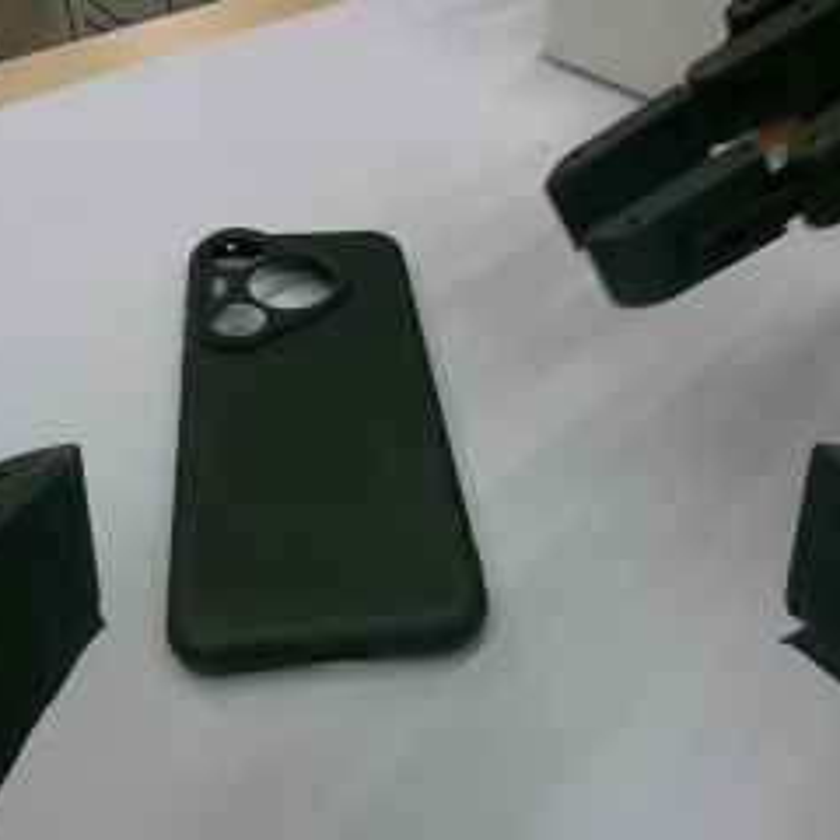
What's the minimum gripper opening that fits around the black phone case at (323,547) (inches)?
3.0in.

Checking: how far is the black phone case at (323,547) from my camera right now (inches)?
7.7in.

